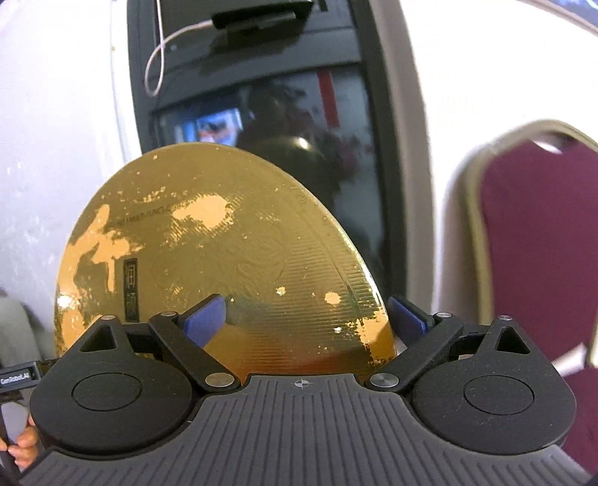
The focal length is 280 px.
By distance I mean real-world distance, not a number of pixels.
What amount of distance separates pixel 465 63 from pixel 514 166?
0.509ft

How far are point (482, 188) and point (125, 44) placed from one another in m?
0.681

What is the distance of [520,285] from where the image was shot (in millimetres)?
319

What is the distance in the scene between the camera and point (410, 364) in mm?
64

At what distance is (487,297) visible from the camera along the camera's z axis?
1.077ft

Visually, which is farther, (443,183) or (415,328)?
(443,183)

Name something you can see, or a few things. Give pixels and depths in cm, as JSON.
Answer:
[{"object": "dark cabinet", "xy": [261, 93], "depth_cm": 42.1}, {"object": "maroon chair", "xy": [542, 242], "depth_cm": 30.4}]

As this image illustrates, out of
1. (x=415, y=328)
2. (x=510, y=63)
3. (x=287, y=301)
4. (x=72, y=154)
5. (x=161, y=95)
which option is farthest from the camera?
(x=161, y=95)

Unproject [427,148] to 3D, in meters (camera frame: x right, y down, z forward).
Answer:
(0.162, -0.123, 0.337)

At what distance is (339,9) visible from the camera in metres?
0.337

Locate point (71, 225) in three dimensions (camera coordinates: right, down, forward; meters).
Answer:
(-0.456, -0.028, 0.401)

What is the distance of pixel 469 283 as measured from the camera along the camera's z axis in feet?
1.213

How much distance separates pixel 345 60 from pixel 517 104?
0.278 m

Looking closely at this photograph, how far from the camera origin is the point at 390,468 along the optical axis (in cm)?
3.3

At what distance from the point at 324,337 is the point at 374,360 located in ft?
0.077

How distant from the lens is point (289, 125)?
1.451 ft

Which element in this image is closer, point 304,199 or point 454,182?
point 304,199

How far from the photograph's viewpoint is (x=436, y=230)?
0.370 meters
